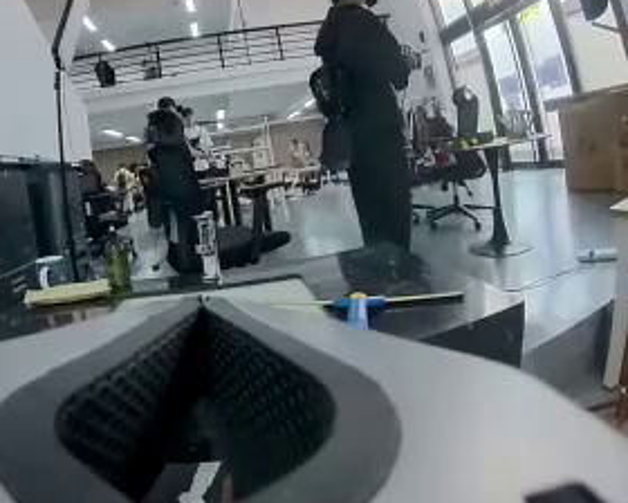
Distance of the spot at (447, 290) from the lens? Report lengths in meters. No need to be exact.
About 0.66 m

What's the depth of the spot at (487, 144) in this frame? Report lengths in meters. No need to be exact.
About 2.26 m

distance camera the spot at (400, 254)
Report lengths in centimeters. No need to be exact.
About 91 cm

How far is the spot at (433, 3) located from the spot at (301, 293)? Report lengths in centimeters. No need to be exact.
About 703 cm

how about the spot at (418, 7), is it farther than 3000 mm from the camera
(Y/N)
Y

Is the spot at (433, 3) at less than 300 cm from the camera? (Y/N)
N

